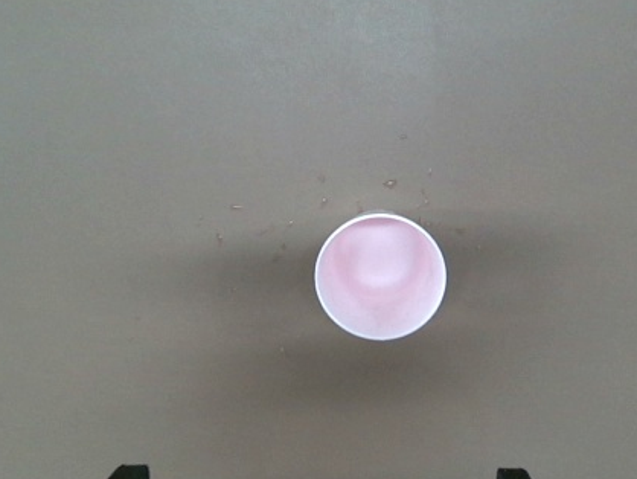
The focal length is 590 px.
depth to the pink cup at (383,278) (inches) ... 16.2
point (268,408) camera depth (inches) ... 17.8
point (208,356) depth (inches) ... 17.6
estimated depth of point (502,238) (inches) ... 16.3
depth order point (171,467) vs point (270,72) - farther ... point (171,467)
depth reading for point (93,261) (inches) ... 17.2
